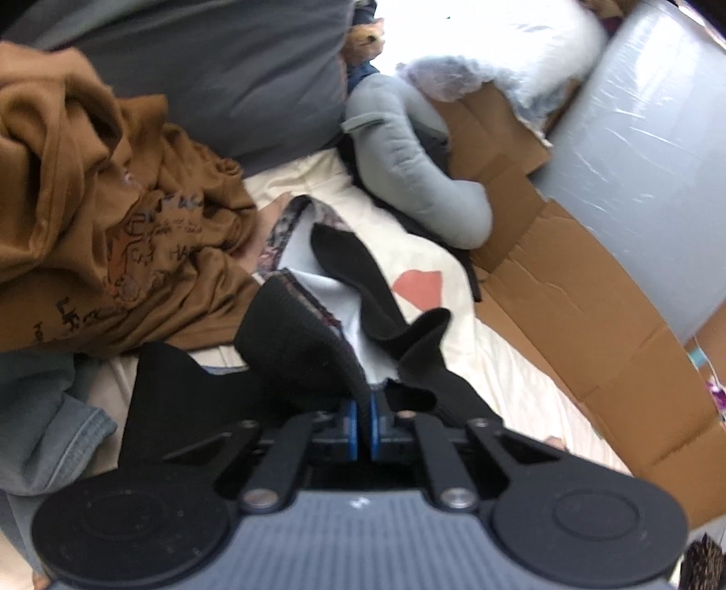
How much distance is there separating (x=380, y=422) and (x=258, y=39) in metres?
0.39

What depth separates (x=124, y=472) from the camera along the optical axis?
0.192ft

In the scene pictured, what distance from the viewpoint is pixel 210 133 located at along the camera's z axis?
0.31 meters

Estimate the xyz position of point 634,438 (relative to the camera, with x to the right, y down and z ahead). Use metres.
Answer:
(0.512, 0.218, 0.448)

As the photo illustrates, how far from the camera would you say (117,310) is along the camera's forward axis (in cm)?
18.6

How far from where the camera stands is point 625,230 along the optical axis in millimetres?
432

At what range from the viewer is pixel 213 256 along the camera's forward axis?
27.9 centimetres

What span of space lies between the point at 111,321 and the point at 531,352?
611 mm

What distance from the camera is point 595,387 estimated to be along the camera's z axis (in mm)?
504

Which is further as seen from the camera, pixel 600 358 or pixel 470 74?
pixel 600 358

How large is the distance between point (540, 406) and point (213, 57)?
59.5cm

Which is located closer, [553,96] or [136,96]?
[136,96]

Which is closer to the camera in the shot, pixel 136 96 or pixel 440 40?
pixel 136 96

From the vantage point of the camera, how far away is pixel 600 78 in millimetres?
367

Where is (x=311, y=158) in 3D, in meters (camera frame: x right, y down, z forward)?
(-0.065, -0.217, 0.412)

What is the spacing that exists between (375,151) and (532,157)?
0.29 meters

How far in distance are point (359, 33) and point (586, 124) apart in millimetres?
415

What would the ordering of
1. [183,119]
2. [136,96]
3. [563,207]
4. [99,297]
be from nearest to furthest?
[99,297], [136,96], [183,119], [563,207]

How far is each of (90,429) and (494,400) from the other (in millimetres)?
411

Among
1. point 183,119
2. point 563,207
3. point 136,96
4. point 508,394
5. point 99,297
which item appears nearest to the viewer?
point 99,297

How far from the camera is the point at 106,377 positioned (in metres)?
0.19

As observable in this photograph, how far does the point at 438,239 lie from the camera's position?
46.7 cm

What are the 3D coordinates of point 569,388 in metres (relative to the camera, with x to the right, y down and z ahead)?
(0.395, 0.127, 0.541)
